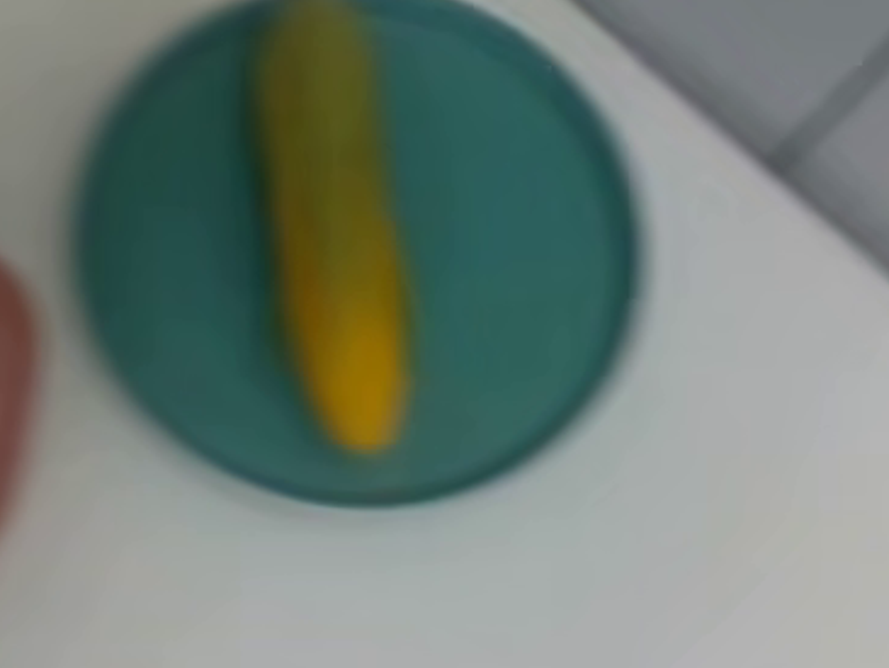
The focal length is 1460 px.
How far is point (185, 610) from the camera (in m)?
0.53
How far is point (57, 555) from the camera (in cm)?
53.0
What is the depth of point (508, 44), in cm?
62.7
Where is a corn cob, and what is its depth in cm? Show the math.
Position in the image: (329, 241)
Edges: (271, 223), (389, 207)
Apparent span = √((389 − 271)² + (223 − 207)²) = 119 px
Real span ≈ 4.7 cm
Depth = focal length × real span / apparent span = 1460 × 4.7 / 119 = 57.7 cm
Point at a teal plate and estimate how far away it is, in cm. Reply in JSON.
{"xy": [545, 190], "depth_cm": 60.6}
